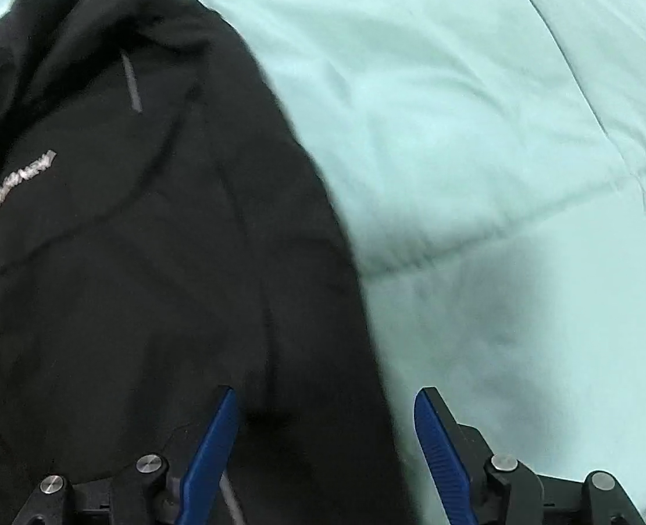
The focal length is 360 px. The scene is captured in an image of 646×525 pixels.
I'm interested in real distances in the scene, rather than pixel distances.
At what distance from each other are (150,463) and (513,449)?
0.589ft

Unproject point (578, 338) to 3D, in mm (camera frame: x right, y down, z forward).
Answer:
(152, 41, 169)

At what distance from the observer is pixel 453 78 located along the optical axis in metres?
0.215

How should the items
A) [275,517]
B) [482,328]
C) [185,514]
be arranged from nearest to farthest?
[185,514] < [275,517] < [482,328]

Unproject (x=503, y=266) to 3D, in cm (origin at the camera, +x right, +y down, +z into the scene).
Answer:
(10.2, 0.0, 18.5)

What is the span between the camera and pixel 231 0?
0.244 meters

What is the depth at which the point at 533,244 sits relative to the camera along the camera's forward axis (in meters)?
0.186

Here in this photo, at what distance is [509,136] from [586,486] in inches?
8.34

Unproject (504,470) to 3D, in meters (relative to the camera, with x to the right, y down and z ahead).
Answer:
(0.043, 0.047, 0.065)

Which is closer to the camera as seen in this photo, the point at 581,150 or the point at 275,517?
the point at 275,517

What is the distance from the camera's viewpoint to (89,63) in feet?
0.636

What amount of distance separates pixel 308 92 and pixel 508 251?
0.154 meters

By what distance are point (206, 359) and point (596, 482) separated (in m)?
0.154

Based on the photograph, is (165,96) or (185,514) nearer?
(185,514)

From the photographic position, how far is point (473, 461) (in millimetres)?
71

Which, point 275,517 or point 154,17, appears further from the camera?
point 154,17

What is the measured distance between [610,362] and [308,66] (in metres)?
0.273

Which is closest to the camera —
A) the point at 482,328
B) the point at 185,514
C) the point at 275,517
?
the point at 185,514

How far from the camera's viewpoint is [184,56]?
0.200m

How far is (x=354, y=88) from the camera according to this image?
212 millimetres

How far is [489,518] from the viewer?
0.181 ft

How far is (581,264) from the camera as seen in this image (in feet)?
0.591

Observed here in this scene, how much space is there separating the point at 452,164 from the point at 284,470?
0.189m
